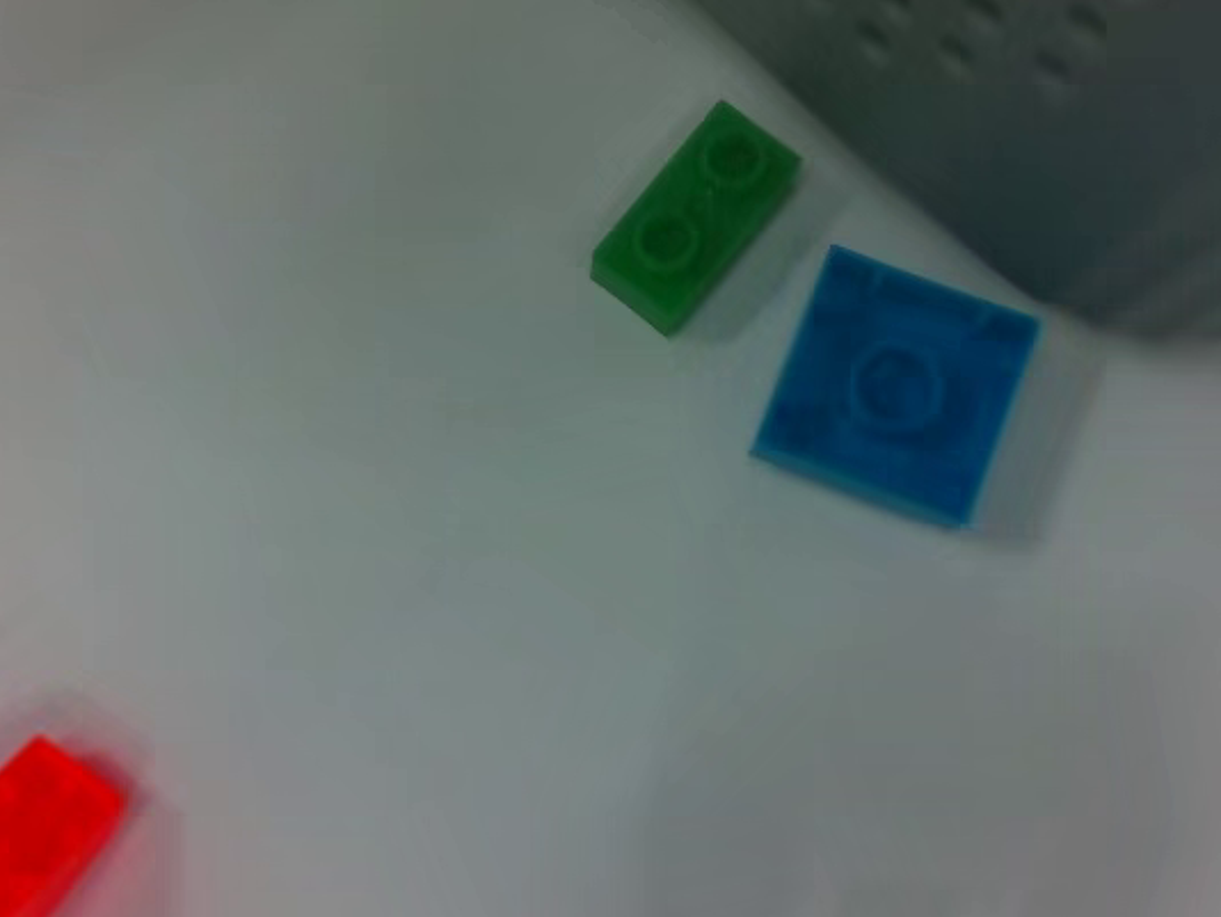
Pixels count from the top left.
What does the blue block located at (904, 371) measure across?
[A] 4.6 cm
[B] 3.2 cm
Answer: B
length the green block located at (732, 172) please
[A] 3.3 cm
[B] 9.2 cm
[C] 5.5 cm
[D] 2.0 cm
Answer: A
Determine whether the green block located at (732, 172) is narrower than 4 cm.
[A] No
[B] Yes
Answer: B
